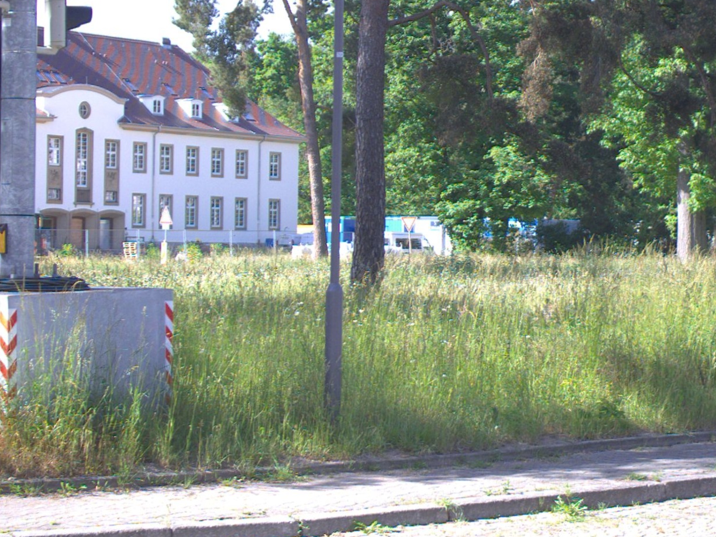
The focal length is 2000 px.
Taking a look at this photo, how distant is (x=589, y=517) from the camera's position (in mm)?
11482

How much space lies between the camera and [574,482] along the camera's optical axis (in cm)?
1227

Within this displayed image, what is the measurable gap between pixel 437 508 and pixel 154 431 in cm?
191

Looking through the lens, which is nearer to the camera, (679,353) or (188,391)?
(188,391)

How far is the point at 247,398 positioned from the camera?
13023 mm

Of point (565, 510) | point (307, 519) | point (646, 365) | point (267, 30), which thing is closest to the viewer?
point (307, 519)

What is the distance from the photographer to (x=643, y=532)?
35.3ft

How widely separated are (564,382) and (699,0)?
43.4 feet

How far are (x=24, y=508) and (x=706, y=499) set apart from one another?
13.9 feet

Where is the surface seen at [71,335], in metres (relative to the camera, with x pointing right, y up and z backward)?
(-1.68, -0.39, -11.80)

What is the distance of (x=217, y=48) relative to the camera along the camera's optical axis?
77544 mm

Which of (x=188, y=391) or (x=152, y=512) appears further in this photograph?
(x=188, y=391)

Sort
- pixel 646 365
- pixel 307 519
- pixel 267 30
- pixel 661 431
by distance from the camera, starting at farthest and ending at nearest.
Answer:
pixel 267 30
pixel 646 365
pixel 661 431
pixel 307 519

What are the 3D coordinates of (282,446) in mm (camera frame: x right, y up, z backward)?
(-466, -1090, -12426)

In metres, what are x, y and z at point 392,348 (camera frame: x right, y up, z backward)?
(0.25, -0.58, -14.73)

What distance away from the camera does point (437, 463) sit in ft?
42.0

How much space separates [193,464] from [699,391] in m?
4.71

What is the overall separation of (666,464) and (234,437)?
297 cm

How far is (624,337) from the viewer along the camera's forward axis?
1566 cm

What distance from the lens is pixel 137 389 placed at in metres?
12.3

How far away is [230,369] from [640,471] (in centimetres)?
303

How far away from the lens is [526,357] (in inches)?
574

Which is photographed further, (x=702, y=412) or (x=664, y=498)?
(x=702, y=412)
